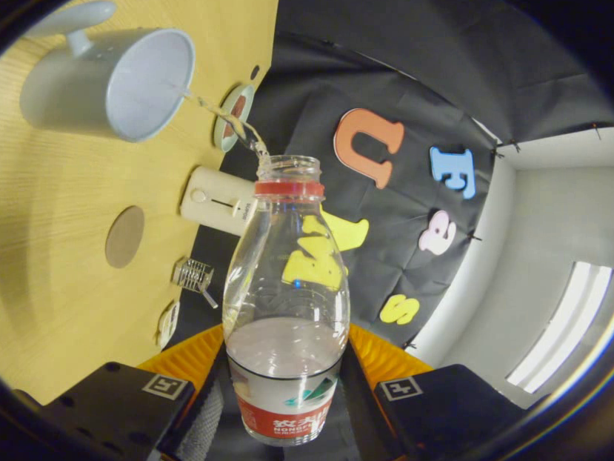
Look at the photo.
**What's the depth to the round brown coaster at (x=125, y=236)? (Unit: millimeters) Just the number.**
311

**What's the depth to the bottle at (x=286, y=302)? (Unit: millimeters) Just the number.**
91

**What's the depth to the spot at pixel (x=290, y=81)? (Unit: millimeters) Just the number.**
759

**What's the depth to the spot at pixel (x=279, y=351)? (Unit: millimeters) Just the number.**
88

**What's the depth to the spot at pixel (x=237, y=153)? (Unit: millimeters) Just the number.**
775

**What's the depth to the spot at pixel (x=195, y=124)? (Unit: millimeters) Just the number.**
399

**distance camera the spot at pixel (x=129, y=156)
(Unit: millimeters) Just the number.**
244

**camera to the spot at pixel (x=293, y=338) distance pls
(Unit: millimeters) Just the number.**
89

